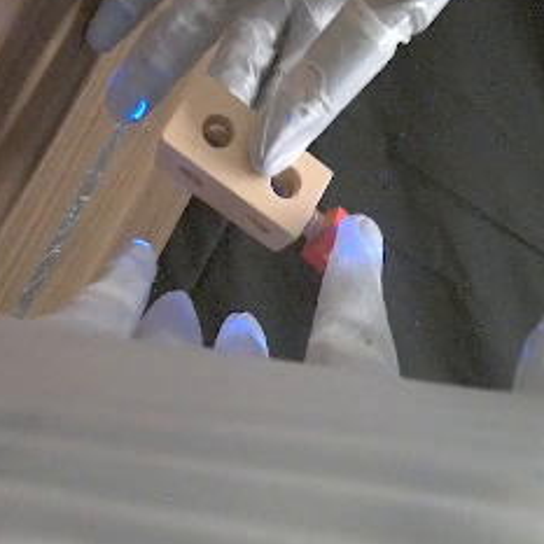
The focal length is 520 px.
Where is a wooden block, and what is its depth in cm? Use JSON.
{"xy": [267, 206], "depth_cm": 20.1}
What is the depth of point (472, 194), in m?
0.645
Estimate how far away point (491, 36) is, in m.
0.667
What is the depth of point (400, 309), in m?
0.621
